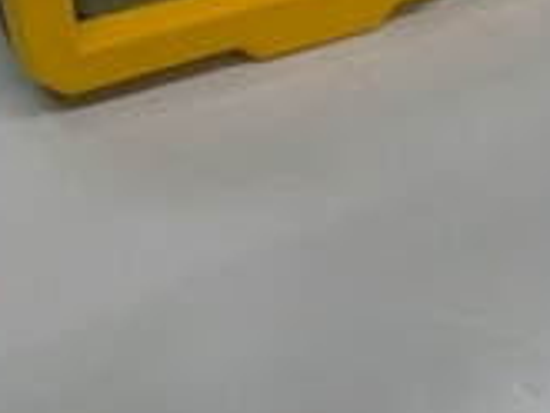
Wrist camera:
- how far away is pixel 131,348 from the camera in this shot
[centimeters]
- 16.5 cm
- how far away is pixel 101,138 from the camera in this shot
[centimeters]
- 21.6 cm
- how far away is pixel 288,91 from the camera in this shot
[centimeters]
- 23.6 cm
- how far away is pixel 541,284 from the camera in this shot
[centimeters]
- 18.4 cm
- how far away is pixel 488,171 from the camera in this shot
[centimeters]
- 21.3 cm
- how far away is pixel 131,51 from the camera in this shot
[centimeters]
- 21.7 cm
